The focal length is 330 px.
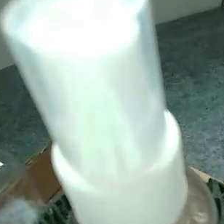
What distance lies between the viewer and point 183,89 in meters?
0.306

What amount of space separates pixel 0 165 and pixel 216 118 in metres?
0.191

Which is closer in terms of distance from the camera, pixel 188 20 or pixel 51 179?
pixel 51 179

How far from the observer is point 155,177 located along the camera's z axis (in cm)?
8.6

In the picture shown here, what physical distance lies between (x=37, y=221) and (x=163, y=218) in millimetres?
36

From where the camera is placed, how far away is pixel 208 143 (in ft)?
0.838

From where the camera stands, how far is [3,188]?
0.462 ft

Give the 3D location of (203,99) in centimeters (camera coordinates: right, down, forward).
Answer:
(8.3, -1.1, 29.2)

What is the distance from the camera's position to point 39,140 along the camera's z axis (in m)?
0.280

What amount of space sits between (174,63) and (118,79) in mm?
271

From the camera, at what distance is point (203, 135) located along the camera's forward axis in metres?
0.262

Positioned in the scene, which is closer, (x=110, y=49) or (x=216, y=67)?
(x=110, y=49)

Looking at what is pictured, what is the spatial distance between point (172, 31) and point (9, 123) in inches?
8.17

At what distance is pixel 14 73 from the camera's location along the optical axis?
351mm

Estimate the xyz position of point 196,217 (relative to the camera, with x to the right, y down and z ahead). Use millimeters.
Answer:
(26, 33, 99)

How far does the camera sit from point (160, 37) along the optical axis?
0.374 m

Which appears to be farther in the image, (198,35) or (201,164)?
(198,35)
